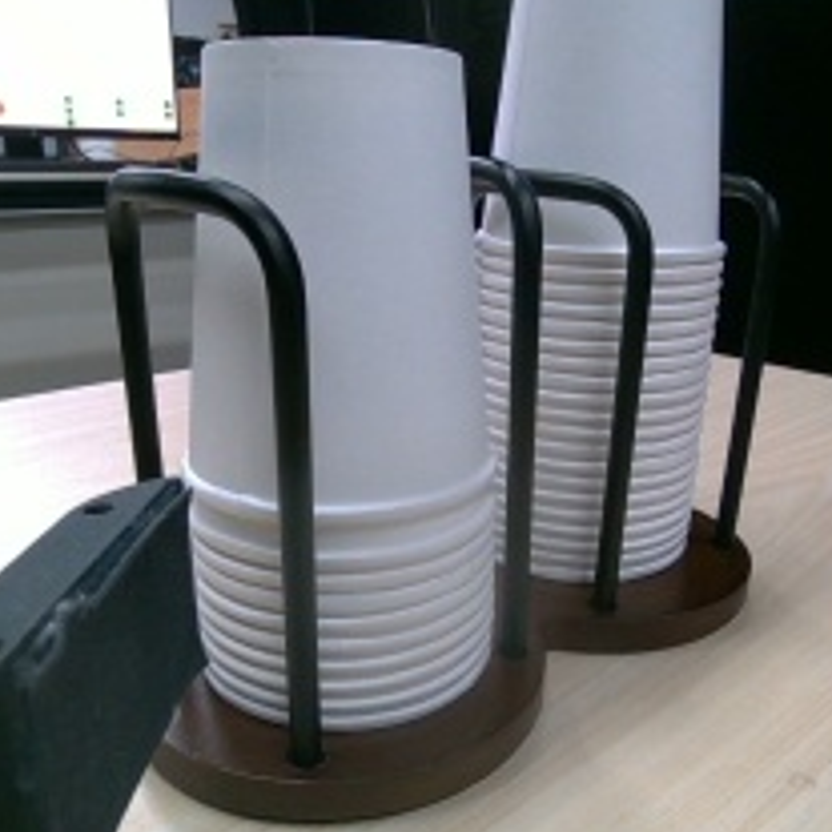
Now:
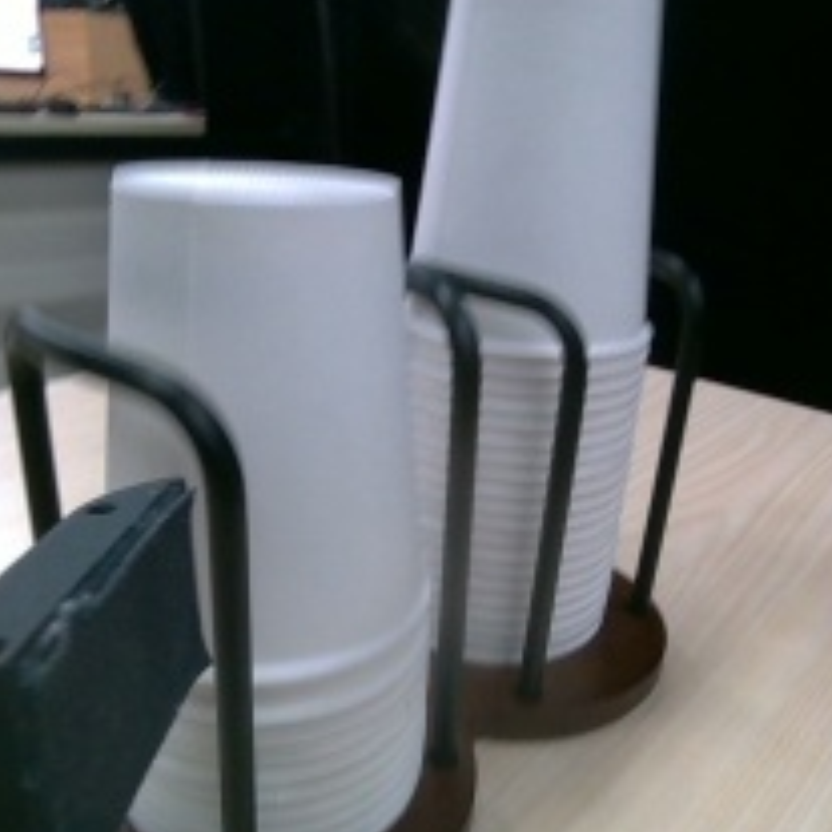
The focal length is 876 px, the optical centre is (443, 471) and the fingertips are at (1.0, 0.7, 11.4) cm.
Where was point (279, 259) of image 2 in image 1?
[347, 110]
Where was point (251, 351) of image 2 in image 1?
[321, 195]
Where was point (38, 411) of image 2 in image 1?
[132, 278]
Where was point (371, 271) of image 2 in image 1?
[432, 123]
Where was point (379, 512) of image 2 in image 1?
[440, 363]
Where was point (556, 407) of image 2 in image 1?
[622, 308]
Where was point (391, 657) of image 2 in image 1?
[456, 513]
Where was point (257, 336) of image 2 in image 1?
[324, 177]
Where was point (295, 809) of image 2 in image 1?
[357, 660]
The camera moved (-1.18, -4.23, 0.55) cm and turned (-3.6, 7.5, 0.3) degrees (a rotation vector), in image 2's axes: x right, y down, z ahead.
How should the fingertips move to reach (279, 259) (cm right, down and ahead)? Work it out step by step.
In image 1: (347, 110)
Lens distortion: small
Without the rotation = (347, 110) rotated by (3.6, -7.5, -0.3) degrees = (222, 35)
Parallax in y = 35 - 259 = -224 px
Pixels from centre = 35 - 471 = -436 px
Depth = (focal length * move down - pixels from centre * move ahead) / parallax = (876 * (-4.23) - (-436) * 0.55) / (-224) = (-3705.48 - (-239.8)) / (-224) = -3465.68 / (-224) = 15.5 cm
Right of the camera = (x - centre x) * depth / focal length = (279 - 443) * 15.5 / 876 = -2.9 cm
Down from the camera = (y - centre y) * depth / focal length = (259 - 471) * 15.5 / 876 = -3.8 cm
From the fingertips = (right, down, depth) - fingertips = (-2.9, -3.8, 15.5) - (1.0, 0.7, 11.4) = (-3.9, -4.5, 4.1) cm
Between the fingers? no
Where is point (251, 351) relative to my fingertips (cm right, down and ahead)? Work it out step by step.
In image 1: (321, 195)
Lens distortion: small
Without the rotation = (321, 195) rotated by (3.6, -7.5, -0.3) degrees = (195, 125)
Parallax in y = 125 - 351 = -226 px
Pixels from centre = 125 - 471 = -346 px
Depth = (focal length * move down - pixels from centre * move ahead) / parallax = (876 * (-4.23) - (-346) * 0.55) / (-226) = (-3705.48 - (-190.3)) / (-226) = -3515.18 / (-226) = 15.6 cm
Right of the camera = (x - centre x) * depth / focal length = (251 - 443) * 15.6 / 876 = -3.4 cm
Down from the camera = (y - centre y) * depth / focal length = (351 - 471) * 15.6 / 876 = -2.1 cm
From the fingertips = (right, down, depth) - fingertips = (-3.4, -2.1, 15.6) - (1.0, 0.7, 11.4) = (-4.4, -2.8, 4.2) cm
Between the fingers? no
